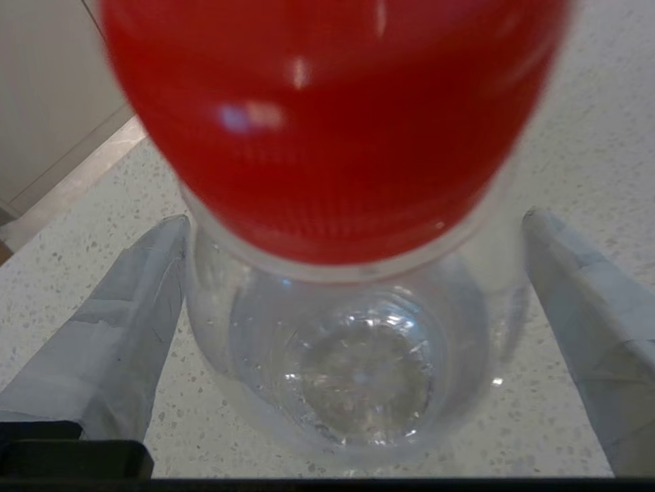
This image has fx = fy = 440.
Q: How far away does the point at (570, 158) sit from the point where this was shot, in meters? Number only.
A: 0.273
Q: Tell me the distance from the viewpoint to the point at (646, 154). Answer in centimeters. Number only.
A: 27.1
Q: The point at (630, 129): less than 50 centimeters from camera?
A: yes
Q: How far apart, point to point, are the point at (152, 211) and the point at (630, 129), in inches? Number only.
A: 12.0
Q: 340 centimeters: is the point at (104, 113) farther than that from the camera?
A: no
